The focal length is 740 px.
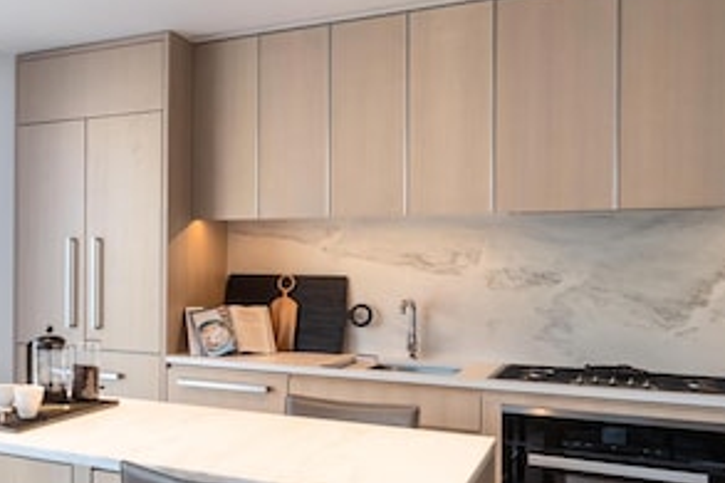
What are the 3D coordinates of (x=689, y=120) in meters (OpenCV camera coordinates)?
(1.28, -0.49, 3.24)

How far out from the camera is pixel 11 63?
4.21 meters

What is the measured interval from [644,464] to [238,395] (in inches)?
69.0

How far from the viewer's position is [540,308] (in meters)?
3.72

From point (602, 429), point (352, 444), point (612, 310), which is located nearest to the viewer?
point (352, 444)

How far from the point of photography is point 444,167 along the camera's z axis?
139 inches

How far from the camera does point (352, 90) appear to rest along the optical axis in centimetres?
368

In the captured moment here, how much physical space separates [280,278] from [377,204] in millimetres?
790

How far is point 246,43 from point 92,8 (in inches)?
32.1

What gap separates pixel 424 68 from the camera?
3.56 m

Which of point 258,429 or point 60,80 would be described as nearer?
point 258,429

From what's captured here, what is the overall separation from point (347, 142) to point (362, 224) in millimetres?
519

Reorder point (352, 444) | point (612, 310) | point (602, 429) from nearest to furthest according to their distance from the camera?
1. point (352, 444)
2. point (602, 429)
3. point (612, 310)

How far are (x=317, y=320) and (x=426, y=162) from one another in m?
1.05

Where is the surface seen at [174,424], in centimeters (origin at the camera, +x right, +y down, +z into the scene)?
(-59, 56, 219)

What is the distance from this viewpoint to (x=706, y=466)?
2955 millimetres

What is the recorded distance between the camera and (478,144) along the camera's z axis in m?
3.49

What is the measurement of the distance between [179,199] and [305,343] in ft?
3.37

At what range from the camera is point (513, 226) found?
3.78 meters

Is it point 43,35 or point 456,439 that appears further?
point 43,35

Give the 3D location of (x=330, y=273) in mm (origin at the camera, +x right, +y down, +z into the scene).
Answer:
(-200, 179, 4053)

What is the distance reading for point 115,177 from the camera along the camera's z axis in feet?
12.5

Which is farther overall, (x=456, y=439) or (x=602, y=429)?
(x=602, y=429)
